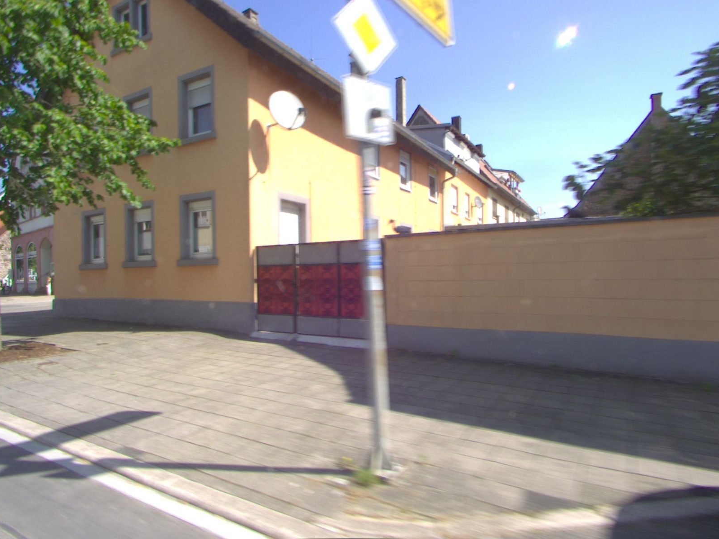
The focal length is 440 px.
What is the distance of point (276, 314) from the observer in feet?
30.5

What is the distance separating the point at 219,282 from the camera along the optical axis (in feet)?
33.3

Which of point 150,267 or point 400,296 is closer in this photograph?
point 400,296

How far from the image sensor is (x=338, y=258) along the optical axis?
337 inches

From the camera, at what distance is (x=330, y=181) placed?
40.8 feet

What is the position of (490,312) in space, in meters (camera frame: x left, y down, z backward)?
(-2.04, 0.64, -6.90)

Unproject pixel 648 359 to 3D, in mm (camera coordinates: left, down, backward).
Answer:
(-3752, 1120, -5821)

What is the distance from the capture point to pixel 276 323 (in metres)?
9.36

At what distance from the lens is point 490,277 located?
693cm

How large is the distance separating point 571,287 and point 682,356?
4.94 feet

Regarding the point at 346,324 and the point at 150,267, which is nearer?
the point at 346,324

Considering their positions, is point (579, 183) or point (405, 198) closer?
point (579, 183)

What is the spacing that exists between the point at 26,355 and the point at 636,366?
364 inches

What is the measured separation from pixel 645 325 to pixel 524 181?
3601cm

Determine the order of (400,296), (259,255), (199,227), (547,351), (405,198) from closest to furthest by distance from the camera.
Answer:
(547,351) < (400,296) < (259,255) < (199,227) < (405,198)

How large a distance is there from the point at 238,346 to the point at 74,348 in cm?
290

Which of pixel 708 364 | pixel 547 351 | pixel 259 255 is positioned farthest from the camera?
pixel 259 255

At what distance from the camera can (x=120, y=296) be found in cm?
1201

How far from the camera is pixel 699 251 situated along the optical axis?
5.58 m

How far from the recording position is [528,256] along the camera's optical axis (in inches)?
262

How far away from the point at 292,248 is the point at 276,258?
0.49m

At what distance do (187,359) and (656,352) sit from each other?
682cm

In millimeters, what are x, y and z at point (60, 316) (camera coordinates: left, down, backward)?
(9096, 1368, -13147)
